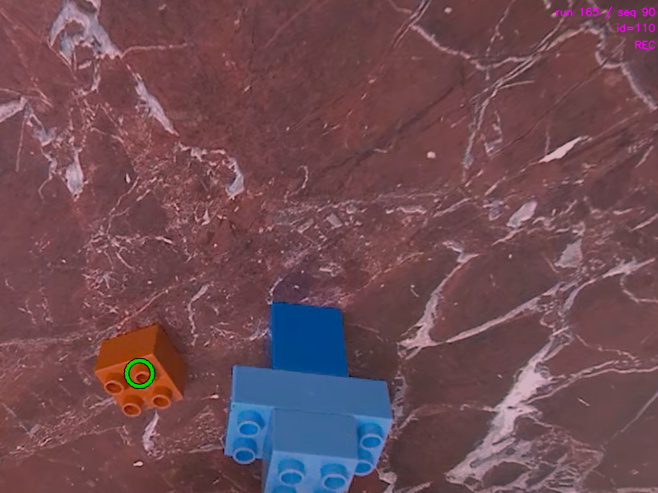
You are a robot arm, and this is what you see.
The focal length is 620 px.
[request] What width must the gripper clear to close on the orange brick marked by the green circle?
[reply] 1.5 inches.
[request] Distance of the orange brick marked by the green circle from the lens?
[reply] 11.1 inches.
